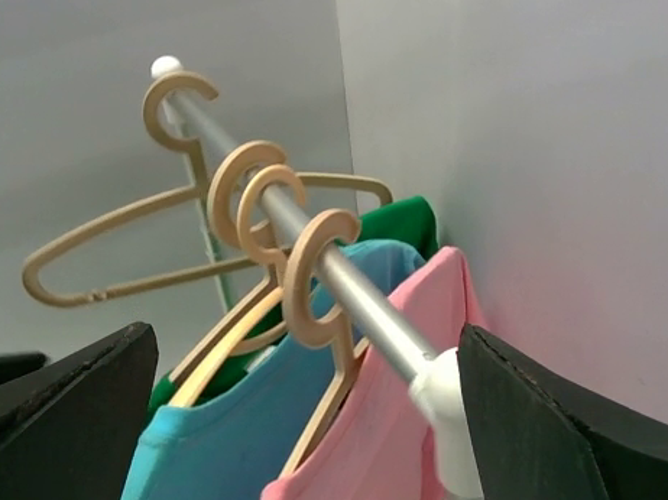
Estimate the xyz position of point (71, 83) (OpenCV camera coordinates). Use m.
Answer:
(-0.291, -0.185, 0.630)

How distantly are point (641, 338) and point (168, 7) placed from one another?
574mm

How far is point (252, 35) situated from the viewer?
68.5cm

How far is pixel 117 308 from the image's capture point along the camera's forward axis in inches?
30.56

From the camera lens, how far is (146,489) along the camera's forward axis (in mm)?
291

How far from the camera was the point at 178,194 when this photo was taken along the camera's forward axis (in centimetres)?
59.0

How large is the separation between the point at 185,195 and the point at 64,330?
315mm

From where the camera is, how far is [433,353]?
0.226m

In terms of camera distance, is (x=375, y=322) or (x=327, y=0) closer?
(x=375, y=322)

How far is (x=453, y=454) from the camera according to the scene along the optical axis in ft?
0.664

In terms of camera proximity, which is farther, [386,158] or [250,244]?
[386,158]

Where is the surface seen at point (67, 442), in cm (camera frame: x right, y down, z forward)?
(-4.8, 3.4, 9.8)

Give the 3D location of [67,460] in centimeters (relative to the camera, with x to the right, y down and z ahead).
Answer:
(-4.8, 3.8, 9.8)

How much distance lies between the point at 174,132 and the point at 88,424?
505mm

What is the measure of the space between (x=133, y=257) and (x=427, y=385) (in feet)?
2.066

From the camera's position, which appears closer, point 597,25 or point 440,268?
point 597,25

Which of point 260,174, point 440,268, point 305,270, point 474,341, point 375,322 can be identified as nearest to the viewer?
point 474,341

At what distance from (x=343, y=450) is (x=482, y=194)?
0.292 meters

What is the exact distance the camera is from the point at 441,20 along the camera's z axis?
51.3cm

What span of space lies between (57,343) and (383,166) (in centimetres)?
50.1

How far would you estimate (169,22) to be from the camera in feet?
2.112

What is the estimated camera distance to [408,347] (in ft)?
0.761

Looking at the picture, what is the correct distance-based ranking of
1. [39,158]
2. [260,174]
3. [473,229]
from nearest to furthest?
[260,174]
[473,229]
[39,158]
